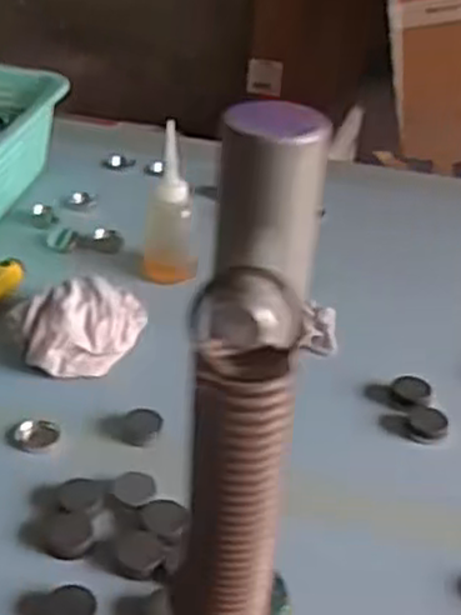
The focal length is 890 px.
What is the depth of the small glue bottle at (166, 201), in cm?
87.1
